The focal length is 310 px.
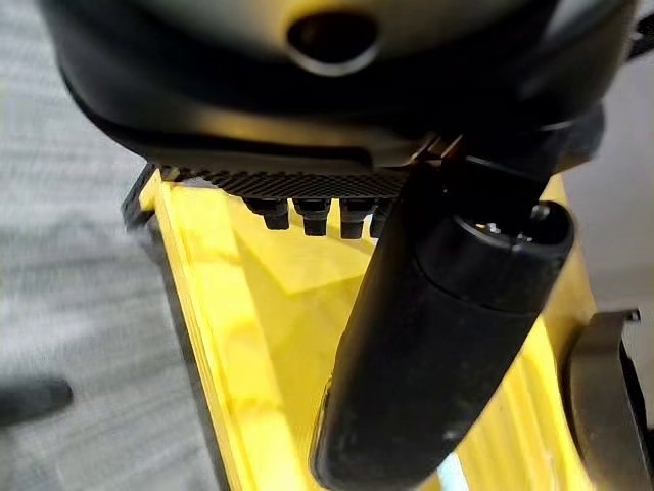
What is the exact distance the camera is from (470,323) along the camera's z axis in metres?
0.068

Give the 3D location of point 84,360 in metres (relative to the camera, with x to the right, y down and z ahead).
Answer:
(-0.431, 0.169, 0.518)

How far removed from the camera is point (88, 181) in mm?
567

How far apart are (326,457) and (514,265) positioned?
7.7 cm

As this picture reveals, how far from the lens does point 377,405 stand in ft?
0.266

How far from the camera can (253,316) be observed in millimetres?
533

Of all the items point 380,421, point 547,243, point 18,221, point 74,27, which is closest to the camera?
point 74,27

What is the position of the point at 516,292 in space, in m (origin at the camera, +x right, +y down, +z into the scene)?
(0.036, 0.007, 0.064)

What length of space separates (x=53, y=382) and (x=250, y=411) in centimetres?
31.1

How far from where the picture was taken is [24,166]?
509mm

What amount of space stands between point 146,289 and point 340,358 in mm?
636

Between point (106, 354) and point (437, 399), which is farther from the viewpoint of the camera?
point (106, 354)

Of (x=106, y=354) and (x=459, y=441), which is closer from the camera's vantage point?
(x=459, y=441)

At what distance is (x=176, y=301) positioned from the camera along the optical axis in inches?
24.76

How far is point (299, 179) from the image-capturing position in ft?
0.242

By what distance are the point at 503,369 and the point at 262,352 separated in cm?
50.8

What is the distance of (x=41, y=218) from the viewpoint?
513 millimetres

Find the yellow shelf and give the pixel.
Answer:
(245, 307)
